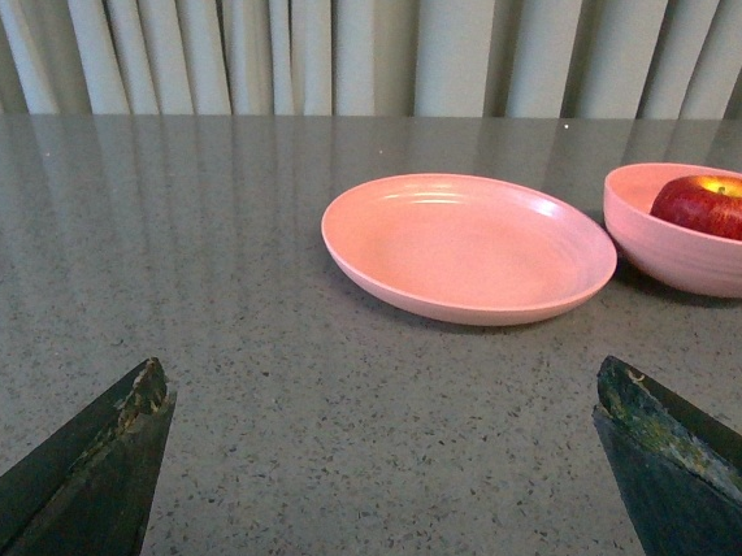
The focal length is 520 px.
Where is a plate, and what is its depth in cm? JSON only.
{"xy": [469, 250], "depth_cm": 37.4}
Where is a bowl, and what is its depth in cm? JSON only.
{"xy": [678, 263], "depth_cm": 30.4}
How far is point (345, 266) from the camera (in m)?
0.315
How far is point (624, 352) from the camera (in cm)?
28.4
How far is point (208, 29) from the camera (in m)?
0.659
